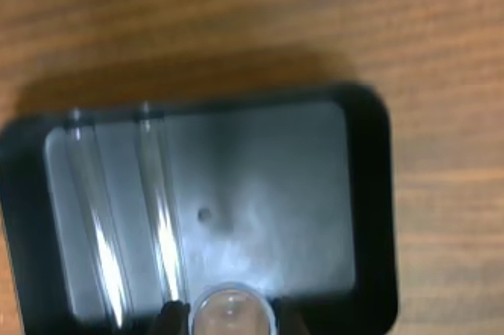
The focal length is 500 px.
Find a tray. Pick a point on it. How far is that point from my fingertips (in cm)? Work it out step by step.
Where the fingertips would meet: pixel (236, 326), depth ≈ 9.8 cm
Tray: pixel (374, 205), depth ≈ 25.1 cm
Forward = object depth - fingertip depth = 25.1 - 9.8 = 15.3 cm
Right of the fingertips ≈ 7.0 cm
Down from the fingertips ≈ -1.6 cm
Total distance = √(forward² + right² + down²) = √(15.3² + 7.0² + (-1.6)²) = 16.9 cm
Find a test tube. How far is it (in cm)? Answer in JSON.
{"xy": [233, 331], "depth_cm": 8.3}
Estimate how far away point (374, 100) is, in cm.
22.7
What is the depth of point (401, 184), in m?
0.275
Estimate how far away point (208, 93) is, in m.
0.263
